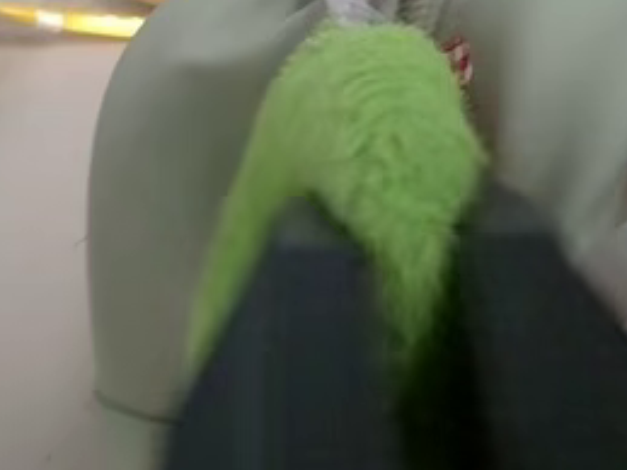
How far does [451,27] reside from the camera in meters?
0.12

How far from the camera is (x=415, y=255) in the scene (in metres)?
0.08

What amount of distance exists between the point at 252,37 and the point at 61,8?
12.35 inches

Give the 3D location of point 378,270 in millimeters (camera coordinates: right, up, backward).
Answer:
(5, -3, -75)

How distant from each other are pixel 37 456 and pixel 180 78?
0.15m

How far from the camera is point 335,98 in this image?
3.45 inches

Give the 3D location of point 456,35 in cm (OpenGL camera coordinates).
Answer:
(1.8, 2.5, -11.7)

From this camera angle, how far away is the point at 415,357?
7.4cm

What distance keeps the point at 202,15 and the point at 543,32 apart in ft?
0.16

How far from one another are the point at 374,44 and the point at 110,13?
13.99 inches

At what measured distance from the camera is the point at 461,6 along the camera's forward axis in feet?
0.39

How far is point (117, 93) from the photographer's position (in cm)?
14.0

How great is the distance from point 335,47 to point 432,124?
0.01 m

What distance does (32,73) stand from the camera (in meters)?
0.39

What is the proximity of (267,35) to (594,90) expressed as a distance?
43mm

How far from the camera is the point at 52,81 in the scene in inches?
15.33

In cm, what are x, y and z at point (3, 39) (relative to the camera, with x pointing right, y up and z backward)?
(-13.5, 8.5, -41.0)

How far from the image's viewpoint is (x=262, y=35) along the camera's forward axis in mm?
126
